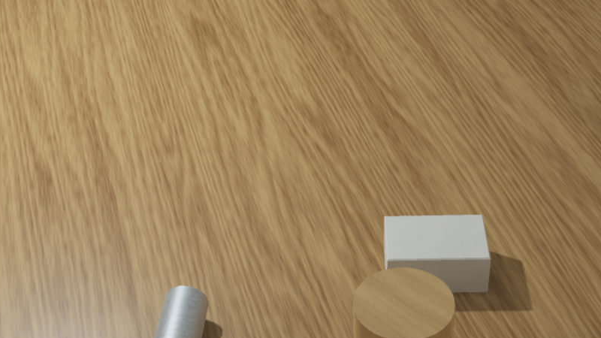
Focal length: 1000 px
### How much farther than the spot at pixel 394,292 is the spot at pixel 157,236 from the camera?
0.373 m.

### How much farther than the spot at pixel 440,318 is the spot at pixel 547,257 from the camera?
0.350 m.

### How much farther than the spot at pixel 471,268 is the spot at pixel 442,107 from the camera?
0.171 m.

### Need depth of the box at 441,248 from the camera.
0.607 m.

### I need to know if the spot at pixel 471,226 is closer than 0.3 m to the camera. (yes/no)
No.

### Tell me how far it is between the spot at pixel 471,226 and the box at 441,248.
0.029 m.

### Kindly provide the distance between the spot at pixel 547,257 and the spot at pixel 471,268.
0.065 m.

